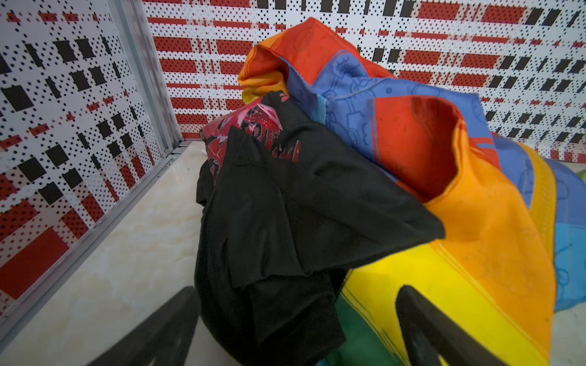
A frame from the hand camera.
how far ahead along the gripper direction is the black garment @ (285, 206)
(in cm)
approximately 7.1 centimeters
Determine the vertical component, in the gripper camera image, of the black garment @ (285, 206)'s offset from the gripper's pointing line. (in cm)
0.1 centimeters up
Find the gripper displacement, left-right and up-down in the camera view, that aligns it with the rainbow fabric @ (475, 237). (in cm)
10.0 centimeters right, 1.1 centimeters up
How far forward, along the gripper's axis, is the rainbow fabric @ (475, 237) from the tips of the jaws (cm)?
approximately 2.6 centimeters
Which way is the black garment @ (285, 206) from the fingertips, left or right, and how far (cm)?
0.6 centimeters left
